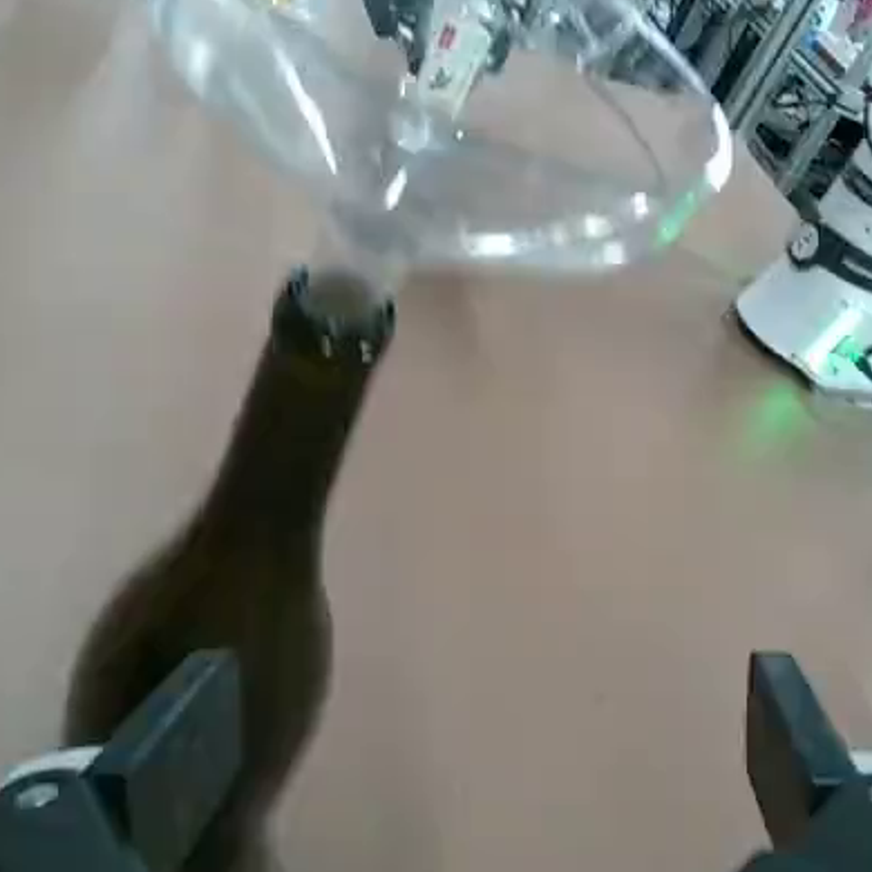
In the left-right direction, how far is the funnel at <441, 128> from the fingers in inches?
Left by 0.6 inches.

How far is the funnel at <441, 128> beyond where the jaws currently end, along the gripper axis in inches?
1.8 inches.

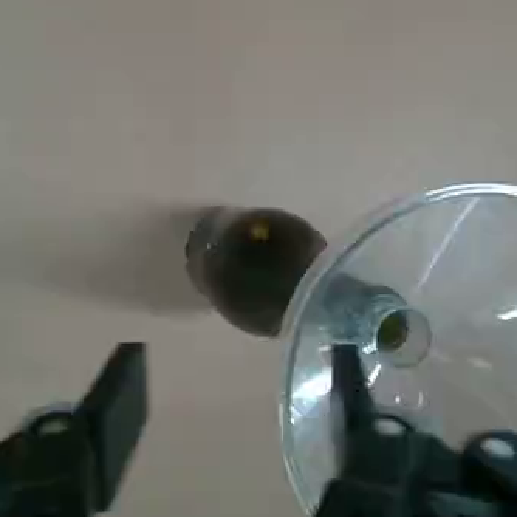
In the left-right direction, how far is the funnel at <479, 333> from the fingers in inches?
Right by 3.4 inches.

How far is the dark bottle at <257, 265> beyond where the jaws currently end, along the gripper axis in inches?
8.1 inches.

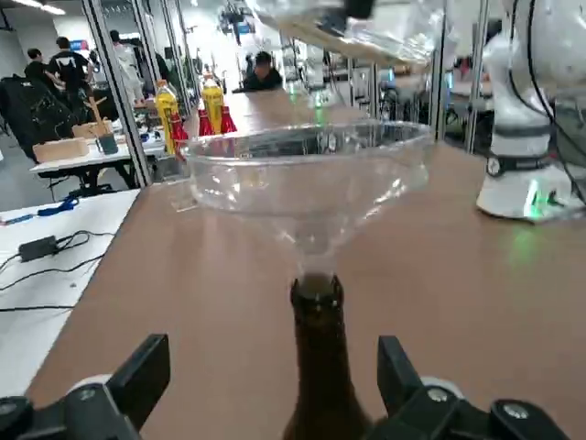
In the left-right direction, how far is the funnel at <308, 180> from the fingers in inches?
Right by 0.5 inches.

